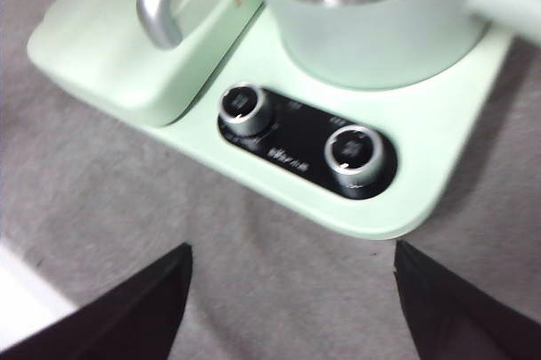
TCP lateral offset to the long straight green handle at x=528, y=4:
117mm to the right
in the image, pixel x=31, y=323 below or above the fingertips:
below
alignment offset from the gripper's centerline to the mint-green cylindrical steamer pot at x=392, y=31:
55mm to the right; 57mm up
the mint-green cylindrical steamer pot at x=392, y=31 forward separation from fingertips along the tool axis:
128mm
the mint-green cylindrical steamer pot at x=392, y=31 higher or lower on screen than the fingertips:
higher
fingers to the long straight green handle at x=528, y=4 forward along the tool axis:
110mm
